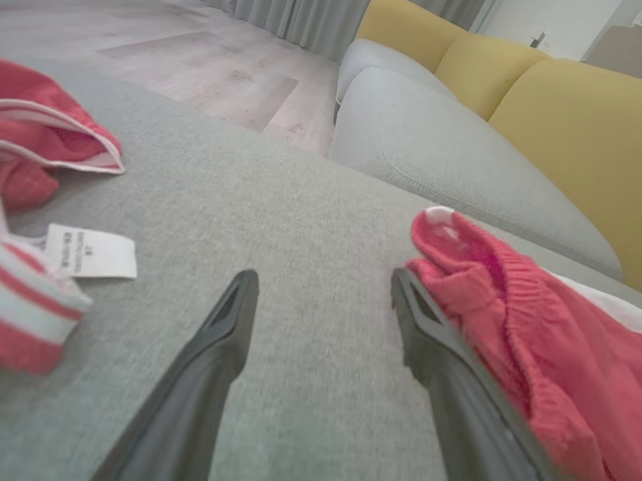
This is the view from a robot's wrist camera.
Give the range difference of the wooden floor at pixel 157,46 relative to the surface at 373,137. I need it in inches.
Answer: 38.0 in
Estimate the camera's range to the surface at 380,433. I need it in inches.
Answer: 5.2 in
How long would a straight line from the surface at 373,137 to the surface at 564,75 be, in inches?
Answer: 36.5 in
Depth ordering question: the surface at 564,75 in front of the surface at 12,304 relative to the camera? Answer yes or no.
Answer: no
